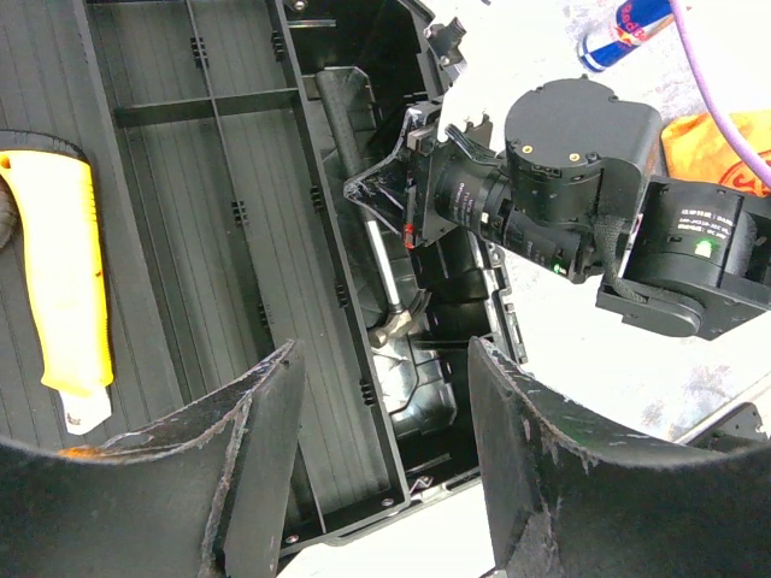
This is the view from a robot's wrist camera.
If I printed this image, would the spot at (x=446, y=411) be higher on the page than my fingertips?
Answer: no
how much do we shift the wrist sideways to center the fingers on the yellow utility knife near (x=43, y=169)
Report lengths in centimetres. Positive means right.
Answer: -15.7
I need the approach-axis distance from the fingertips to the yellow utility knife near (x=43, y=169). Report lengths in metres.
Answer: 0.100
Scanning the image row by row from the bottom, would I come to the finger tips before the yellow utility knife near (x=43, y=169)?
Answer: yes
